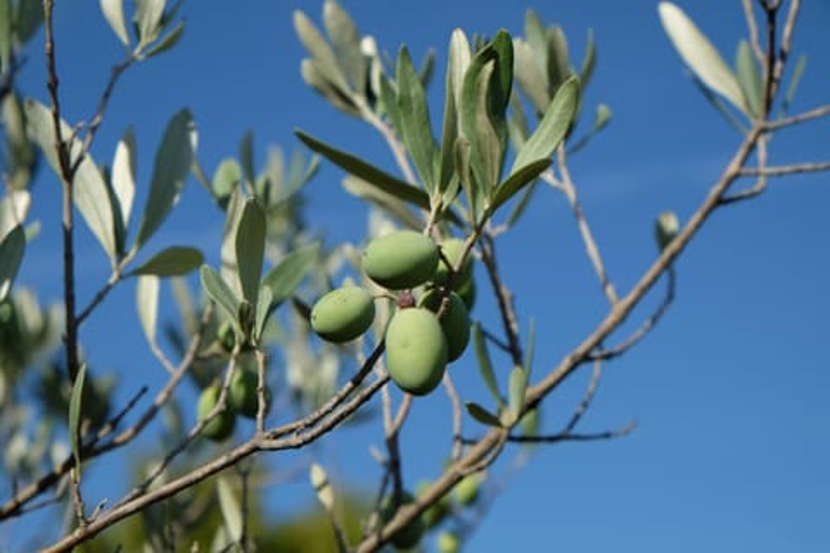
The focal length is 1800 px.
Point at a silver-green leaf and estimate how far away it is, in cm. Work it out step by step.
Location: (168, 173)
Edge pixels: (140, 246), (189, 111)
Size in pixels = sqrt((189 - 140)**2 + (246 - 111)**2) = 144 px
Actual size ~ 4.5 cm
Distance = focal length * actual size / size in pixels = 1800 * 4.5 / 144 = 56.2 cm
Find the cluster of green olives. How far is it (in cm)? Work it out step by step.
Location: (412, 318)
Edge pixels: (386, 367), (448, 239)
Size in pixels = sqrt((448 - 386)**2 + (367 - 239)**2) = 142 px
Actual size ~ 3.2 cm
Distance = focal length * actual size / size in pixels = 1800 * 3.2 / 142 = 40.6 cm
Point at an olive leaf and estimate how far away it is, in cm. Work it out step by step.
Location: (83, 177)
Edge pixels: (31, 101), (116, 261)
Size in pixels = sqrt((116 - 31)**2 + (261 - 101)**2) = 181 px
Actual size ~ 5.6 cm
Distance = focal length * actual size / size in pixels = 1800 * 5.6 / 181 = 55.7 cm
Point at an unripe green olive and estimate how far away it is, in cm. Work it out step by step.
Location: (415, 349)
Edge pixels: (412, 308), (419, 394)
Size in pixels = sqrt((419 - 412)**2 + (394 - 308)**2) = 86 px
Actual size ~ 1.9 cm
Distance = focal length * actual size / size in pixels = 1800 * 1.9 / 86 = 39.8 cm
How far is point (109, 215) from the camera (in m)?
0.552
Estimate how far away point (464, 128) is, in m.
0.411
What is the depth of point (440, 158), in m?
0.424
